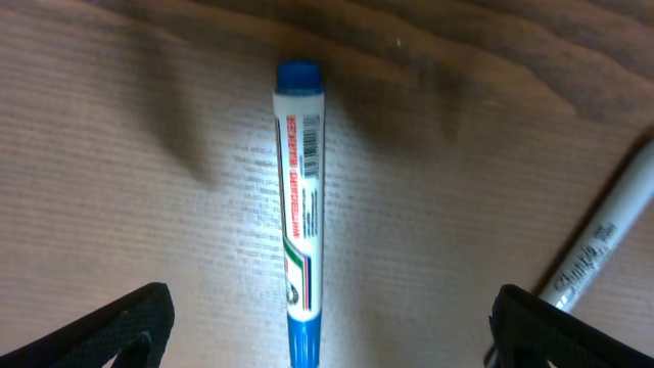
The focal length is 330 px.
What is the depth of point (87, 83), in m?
0.11
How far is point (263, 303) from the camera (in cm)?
15.6
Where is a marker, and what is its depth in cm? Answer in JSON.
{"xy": [298, 96], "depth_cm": 9.8}
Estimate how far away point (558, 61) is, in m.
0.11
